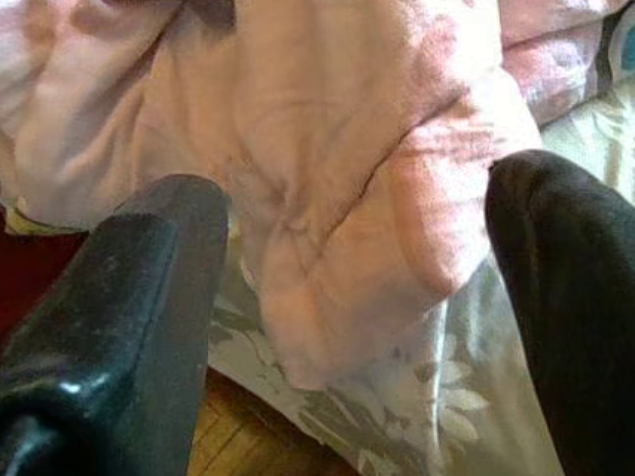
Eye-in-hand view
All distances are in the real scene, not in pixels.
| distance from the spot at (482, 148) to the spot at (457, 278) | 41 mm |
| distance from the spot at (255, 176) to the spot at (600, 269) | 183 mm |
| camera distance difference the spot at (482, 148) vs the spot at (600, 269) | 116 mm |
| the spot at (521, 226) or the spot at (255, 176) in front | the spot at (521, 226) |
